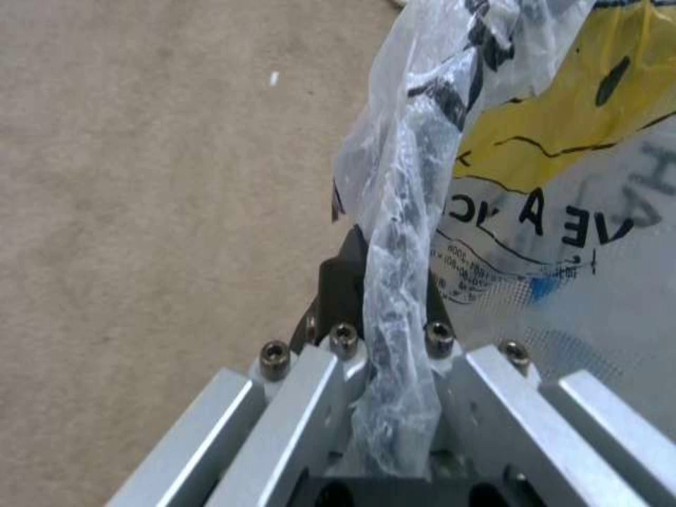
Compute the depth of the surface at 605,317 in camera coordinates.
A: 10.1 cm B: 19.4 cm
B
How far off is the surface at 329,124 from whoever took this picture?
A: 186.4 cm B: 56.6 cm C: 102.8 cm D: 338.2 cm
B
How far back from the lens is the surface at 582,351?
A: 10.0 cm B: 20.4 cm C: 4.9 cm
B
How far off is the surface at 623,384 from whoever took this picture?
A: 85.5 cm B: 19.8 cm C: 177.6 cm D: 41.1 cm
B
